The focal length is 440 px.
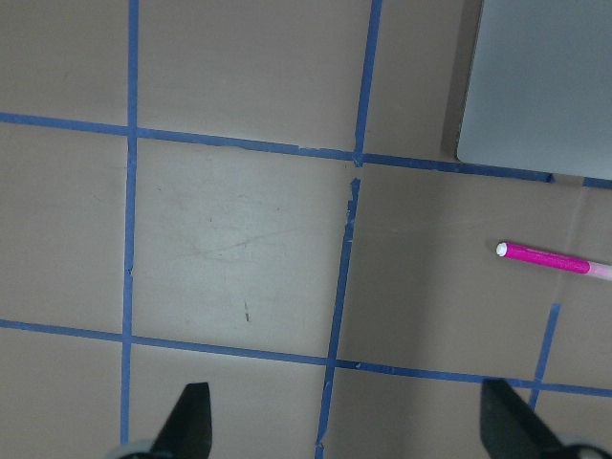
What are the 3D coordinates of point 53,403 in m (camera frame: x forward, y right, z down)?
(0.545, -0.315, 0.212)

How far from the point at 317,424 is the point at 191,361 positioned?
17.0cm

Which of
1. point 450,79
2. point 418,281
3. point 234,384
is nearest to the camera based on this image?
point 450,79

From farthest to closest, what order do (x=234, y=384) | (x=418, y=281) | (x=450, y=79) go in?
(x=234, y=384), (x=418, y=281), (x=450, y=79)

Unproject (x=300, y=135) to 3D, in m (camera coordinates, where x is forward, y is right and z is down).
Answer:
(0.463, -0.008, -0.100)

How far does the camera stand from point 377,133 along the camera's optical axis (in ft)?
1.508

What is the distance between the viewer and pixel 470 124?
0.446 m

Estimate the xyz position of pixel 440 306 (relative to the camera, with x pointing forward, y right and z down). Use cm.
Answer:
(49.9, 14.8, 8.5)

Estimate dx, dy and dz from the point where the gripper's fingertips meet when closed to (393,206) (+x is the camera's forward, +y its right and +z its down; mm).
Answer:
(315, 79, -85)

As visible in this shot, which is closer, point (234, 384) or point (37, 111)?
point (37, 111)

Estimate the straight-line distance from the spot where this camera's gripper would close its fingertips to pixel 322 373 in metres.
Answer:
0.378

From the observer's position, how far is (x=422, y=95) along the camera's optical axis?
0.450 metres

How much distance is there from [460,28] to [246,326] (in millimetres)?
388

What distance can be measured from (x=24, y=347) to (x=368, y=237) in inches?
16.90

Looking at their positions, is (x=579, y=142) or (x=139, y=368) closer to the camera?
(x=579, y=142)

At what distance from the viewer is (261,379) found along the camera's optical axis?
527 millimetres

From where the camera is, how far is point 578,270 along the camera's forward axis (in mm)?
475

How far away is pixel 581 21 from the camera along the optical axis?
0.421 m

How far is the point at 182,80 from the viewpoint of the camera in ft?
1.492

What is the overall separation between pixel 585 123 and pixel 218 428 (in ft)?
1.746

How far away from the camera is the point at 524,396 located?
519 mm

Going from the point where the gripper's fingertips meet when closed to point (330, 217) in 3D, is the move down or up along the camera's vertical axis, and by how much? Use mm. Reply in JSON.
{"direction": "up", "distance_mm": 72}

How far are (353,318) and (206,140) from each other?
255 millimetres

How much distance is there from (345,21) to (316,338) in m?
0.340

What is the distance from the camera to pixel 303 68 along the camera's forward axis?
448mm

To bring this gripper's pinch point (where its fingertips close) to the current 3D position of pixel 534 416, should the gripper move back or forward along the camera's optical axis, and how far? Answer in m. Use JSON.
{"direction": "back", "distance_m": 0.041}

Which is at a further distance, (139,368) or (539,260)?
(139,368)
